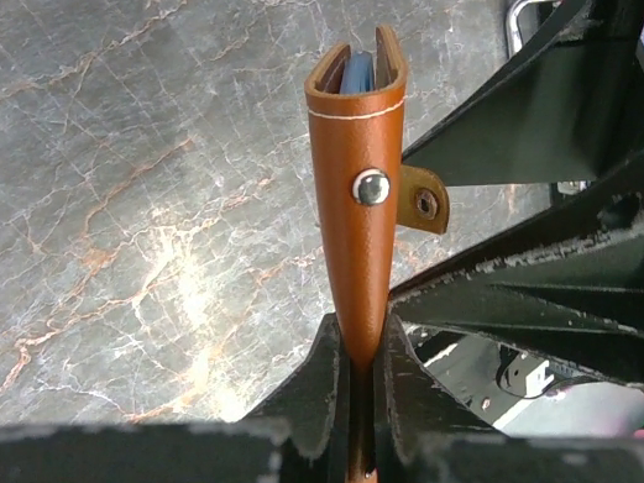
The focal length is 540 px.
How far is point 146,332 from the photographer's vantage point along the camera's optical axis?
26.6 cm

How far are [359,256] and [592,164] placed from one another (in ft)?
0.455

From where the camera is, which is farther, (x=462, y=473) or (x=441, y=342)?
(x=441, y=342)

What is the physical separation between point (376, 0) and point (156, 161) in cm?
14.6

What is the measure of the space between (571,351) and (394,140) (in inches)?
3.96

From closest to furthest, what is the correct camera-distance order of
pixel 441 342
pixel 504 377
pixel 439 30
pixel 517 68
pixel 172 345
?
pixel 517 68 < pixel 172 345 < pixel 439 30 < pixel 441 342 < pixel 504 377

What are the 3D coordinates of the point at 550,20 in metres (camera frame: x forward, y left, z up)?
(0.169, -0.074, 0.072)

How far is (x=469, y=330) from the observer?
0.163 metres

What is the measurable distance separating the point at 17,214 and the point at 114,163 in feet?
0.137

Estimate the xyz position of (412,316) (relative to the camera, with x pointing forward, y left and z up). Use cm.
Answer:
(16.4, -2.8, -2.3)

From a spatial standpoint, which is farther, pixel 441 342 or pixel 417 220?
pixel 441 342

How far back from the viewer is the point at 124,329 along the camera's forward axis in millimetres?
260

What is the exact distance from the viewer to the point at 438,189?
140 millimetres

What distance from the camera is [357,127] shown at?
0.288ft

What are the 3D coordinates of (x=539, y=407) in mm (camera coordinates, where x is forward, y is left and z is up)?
(525, -224, -170)

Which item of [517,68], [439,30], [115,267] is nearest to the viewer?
[517,68]

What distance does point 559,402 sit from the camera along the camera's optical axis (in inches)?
21.55

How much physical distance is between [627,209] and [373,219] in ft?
0.201

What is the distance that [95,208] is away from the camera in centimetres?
23.9

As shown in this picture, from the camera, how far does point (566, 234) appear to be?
0.408 feet

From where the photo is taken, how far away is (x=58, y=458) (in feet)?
0.107

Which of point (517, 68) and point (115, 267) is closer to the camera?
point (517, 68)

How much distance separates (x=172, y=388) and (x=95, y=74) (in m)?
0.154
